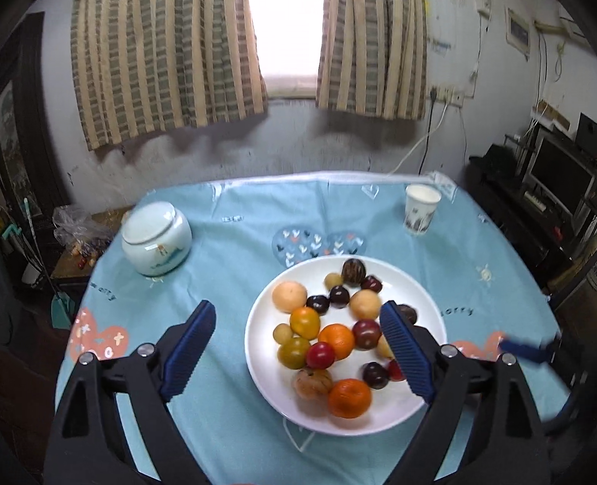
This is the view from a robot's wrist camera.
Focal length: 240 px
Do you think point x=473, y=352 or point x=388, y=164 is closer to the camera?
point x=473, y=352

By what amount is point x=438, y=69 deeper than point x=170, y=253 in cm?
37.1

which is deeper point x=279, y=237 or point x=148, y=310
point x=279, y=237

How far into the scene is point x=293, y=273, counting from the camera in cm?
33.6

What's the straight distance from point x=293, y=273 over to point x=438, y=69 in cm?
111.8

